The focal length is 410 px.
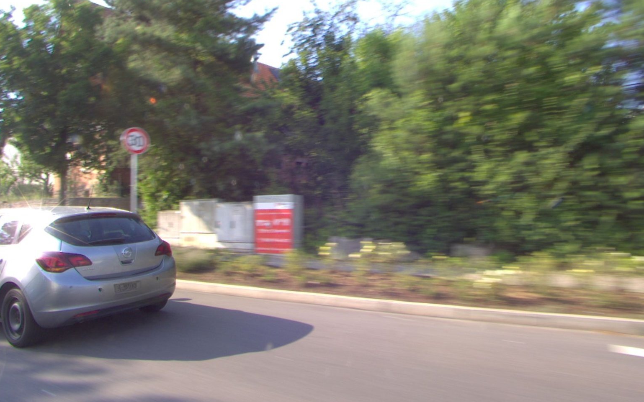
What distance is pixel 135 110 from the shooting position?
11683mm

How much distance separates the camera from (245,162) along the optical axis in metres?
12.6

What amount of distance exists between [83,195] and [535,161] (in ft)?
86.6

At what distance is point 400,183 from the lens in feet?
31.3

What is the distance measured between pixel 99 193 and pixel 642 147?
24949 mm

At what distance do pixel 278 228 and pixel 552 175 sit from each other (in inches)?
255

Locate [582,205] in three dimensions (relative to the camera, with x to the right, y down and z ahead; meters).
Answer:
(5.25, 0.08, 8.17)

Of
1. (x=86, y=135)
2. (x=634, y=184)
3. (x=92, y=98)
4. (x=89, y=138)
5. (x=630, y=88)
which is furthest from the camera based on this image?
(x=86, y=135)

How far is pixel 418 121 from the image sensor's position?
927cm

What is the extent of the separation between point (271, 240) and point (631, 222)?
8.05 m

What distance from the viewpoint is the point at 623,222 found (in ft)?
27.2

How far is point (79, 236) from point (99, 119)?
6.93m

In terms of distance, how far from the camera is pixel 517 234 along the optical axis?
8511 millimetres

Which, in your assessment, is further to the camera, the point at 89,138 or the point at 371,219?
the point at 89,138

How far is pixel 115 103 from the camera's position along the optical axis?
33.1ft

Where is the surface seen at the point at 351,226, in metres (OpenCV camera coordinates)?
(0.75, 0.61, 10.25)

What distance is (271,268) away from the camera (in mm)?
8254

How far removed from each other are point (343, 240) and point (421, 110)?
346 cm

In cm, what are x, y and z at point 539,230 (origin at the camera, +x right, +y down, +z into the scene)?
(444, 57, 830)

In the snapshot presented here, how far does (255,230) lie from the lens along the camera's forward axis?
11340 millimetres

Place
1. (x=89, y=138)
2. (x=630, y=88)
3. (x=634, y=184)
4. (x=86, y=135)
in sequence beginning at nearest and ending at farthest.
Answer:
(x=634, y=184)
(x=630, y=88)
(x=89, y=138)
(x=86, y=135)

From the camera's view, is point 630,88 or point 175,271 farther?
point 630,88

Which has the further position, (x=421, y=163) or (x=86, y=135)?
(x=86, y=135)
